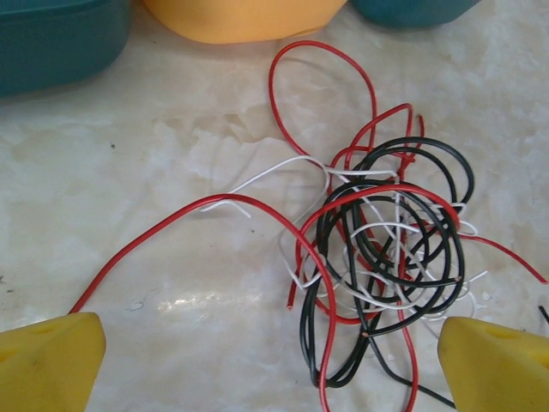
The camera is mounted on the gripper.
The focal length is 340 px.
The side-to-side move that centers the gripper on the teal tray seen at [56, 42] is 8.6 cm left.
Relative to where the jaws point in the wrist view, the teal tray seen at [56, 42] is 7.3 cm up.
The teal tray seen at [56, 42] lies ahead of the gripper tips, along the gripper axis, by 7.9 cm.
